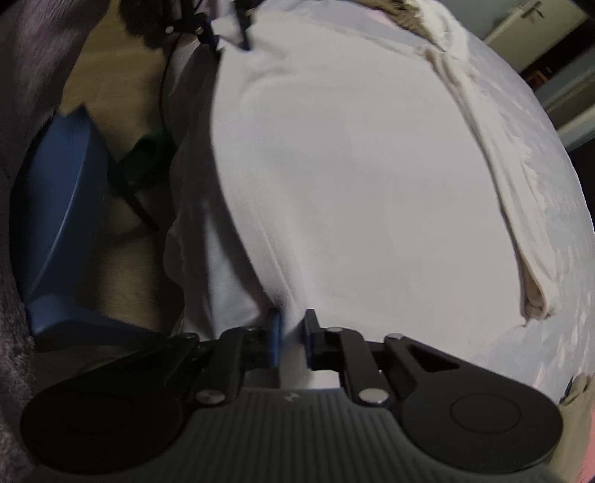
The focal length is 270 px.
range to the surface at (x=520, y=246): 27.2 cm.
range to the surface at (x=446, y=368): 6.8 cm.
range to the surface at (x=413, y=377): 6.2 cm.
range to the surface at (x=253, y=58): 21.1 cm.
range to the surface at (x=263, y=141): 18.6 cm.
